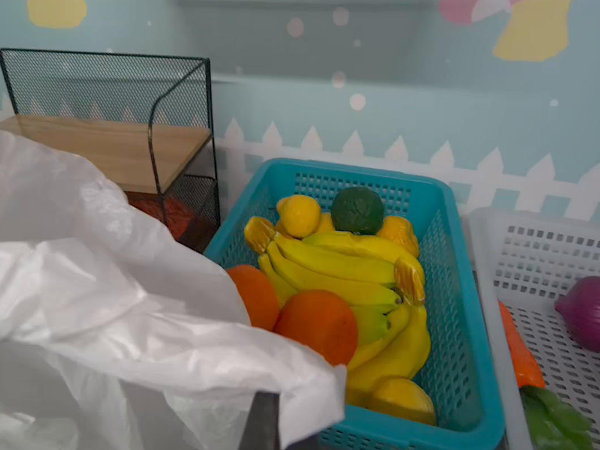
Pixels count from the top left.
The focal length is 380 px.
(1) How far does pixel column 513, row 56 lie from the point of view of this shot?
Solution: Approximately 438 mm.
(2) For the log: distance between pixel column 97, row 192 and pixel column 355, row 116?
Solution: Approximately 434 mm.
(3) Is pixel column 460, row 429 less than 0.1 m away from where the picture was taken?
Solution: No.
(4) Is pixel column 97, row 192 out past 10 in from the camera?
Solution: No.
